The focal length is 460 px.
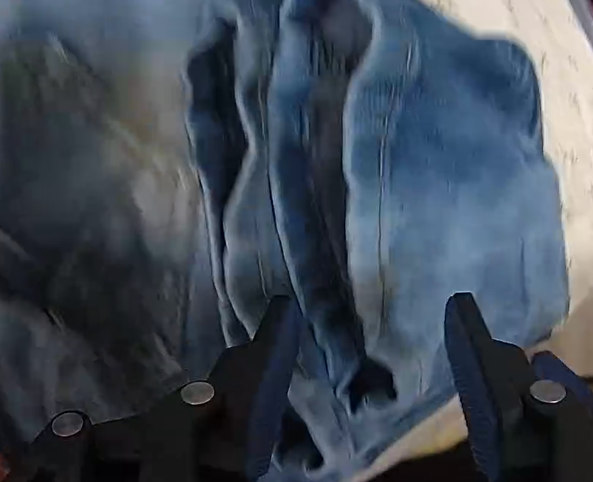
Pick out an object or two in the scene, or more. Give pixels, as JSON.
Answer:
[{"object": "bunched leg hems", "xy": [321, 100]}]

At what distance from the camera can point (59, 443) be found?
2.79 inches

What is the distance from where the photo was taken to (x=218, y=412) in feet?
0.267

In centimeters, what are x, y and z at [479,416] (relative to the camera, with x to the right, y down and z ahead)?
(3.6, 3.7, 8.4)

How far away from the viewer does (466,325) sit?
0.100 m

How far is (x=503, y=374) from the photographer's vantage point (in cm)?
8.3

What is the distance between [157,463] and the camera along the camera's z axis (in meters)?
0.068

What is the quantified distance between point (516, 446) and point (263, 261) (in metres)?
0.085

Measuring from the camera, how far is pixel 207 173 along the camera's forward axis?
5.30 inches

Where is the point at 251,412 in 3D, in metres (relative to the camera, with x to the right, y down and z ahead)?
(-0.009, 0.032, 0.081)

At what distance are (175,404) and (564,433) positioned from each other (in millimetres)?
69

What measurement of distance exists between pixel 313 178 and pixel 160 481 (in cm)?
9.2

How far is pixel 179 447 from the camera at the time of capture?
71 millimetres

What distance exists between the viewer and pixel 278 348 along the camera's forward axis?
9.9 centimetres
